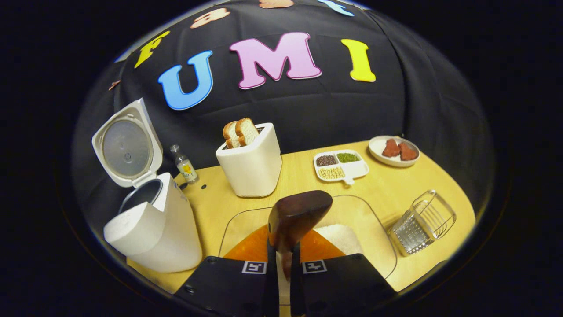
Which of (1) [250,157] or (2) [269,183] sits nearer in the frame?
(1) [250,157]

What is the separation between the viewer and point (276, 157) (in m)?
0.424

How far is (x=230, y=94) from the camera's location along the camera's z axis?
50.0 cm

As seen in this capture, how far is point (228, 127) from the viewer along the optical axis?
1.049ft

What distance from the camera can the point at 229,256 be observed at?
72 mm

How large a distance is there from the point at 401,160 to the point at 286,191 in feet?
1.333

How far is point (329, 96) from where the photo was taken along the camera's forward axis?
534mm

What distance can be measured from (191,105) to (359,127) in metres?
0.818

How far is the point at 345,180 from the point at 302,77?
0.487 metres

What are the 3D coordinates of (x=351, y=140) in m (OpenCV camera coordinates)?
(0.350, -0.127, 0.649)

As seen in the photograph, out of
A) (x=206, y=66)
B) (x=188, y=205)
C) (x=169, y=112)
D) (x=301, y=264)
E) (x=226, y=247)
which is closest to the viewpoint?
(x=301, y=264)

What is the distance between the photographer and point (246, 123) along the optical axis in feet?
1.098

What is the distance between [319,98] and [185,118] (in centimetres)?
62.1

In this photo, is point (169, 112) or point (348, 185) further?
point (169, 112)

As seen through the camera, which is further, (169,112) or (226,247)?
(169,112)

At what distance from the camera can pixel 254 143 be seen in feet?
1.009

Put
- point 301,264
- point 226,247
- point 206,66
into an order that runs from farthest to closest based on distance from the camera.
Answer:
1. point 206,66
2. point 226,247
3. point 301,264

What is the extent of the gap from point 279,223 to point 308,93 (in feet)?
1.951

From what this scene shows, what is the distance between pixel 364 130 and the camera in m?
0.628

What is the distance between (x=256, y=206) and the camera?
342 mm

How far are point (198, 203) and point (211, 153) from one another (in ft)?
1.068

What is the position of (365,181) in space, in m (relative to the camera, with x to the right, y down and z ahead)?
(0.226, 0.058, 0.331)

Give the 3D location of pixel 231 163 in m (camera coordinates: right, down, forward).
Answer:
(-0.116, 0.002, 0.306)
